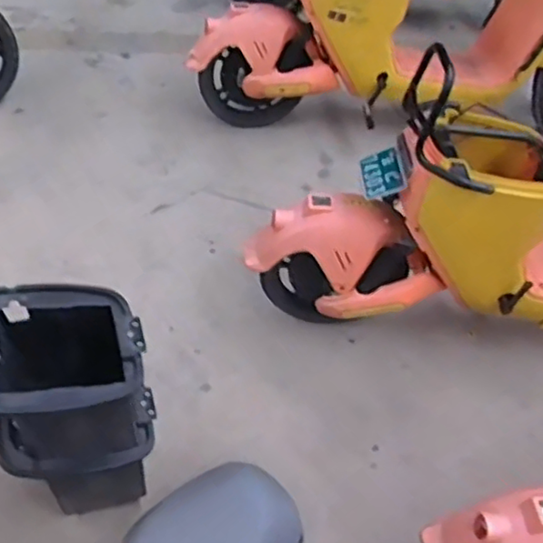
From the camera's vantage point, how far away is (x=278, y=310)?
6.000 ft

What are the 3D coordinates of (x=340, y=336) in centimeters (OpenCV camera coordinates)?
(18.9, 18.2, 180.0)

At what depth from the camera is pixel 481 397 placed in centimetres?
173.2

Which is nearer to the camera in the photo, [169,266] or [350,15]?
[169,266]

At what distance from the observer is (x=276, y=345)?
1767 mm

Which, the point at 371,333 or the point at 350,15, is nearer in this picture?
the point at 371,333

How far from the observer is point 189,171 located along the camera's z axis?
7.276 feet

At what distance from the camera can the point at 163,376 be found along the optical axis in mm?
1715

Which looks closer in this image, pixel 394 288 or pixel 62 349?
pixel 62 349

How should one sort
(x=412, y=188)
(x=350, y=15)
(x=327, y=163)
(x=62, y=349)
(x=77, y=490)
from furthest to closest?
(x=327, y=163) > (x=350, y=15) > (x=412, y=188) > (x=77, y=490) > (x=62, y=349)

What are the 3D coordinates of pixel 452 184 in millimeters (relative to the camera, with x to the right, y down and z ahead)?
(364, -175, 1348)

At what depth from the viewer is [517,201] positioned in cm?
134.2

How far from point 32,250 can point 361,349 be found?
99.8cm

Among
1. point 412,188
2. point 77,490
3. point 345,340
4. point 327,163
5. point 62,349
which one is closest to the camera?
point 62,349

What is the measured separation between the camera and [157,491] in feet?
4.853

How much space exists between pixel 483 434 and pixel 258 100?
1.399m

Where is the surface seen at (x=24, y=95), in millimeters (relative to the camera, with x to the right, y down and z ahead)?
(-911, -649, 2348)

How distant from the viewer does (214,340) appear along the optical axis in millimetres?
1793

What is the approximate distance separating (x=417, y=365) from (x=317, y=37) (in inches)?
47.34

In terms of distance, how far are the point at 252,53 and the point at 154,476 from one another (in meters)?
1.469

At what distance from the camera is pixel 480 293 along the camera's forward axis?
1618 mm

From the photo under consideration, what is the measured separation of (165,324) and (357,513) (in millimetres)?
730

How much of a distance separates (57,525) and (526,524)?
93.2 centimetres
